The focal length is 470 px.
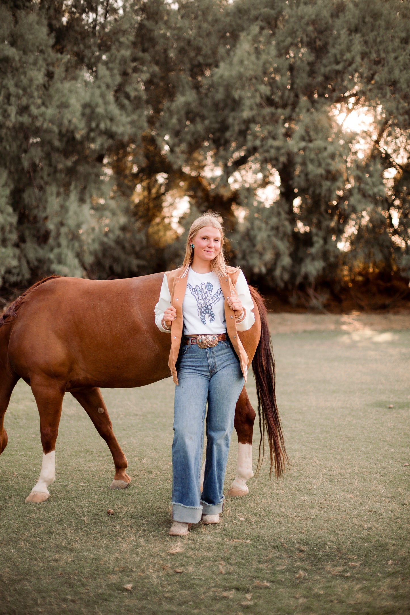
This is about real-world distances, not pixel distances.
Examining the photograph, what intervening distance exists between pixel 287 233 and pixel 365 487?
899cm

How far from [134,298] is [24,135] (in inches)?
329

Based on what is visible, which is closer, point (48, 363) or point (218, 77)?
point (48, 363)

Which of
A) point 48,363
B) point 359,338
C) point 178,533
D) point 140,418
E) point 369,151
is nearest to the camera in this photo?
point 178,533

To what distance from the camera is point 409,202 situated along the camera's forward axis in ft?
38.5

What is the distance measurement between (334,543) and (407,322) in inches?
405

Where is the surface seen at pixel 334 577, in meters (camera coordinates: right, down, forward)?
(0.57, 1.19, 2.06)

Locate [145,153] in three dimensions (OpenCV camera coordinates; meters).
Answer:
(-1.61, -4.18, 12.75)

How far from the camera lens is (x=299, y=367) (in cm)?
689

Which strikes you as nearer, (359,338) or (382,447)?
(382,447)

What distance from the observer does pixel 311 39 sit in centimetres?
1140

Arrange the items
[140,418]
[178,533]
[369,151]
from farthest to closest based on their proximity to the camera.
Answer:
[369,151]
[140,418]
[178,533]

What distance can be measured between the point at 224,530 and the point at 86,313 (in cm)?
152

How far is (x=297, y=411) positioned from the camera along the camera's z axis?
4.75 metres

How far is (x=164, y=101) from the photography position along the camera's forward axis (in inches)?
483

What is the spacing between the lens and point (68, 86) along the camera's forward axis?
9.62m

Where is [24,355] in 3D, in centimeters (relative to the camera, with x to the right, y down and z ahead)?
(-113, 30, 294)

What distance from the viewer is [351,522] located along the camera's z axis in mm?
2555

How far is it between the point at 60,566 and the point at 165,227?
38.4 ft

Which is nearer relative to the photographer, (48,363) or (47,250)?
(48,363)

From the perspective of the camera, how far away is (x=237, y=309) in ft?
8.02

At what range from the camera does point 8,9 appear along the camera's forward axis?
9.73m

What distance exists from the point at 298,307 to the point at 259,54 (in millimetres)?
6638
